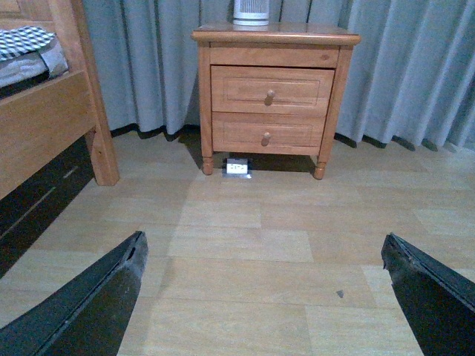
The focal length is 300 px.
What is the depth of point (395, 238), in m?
0.10
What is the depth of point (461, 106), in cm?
121.3
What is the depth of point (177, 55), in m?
1.11
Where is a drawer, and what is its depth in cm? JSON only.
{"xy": [241, 89], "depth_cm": 90.9}
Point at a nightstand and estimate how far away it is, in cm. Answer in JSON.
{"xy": [272, 79], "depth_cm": 89.0}
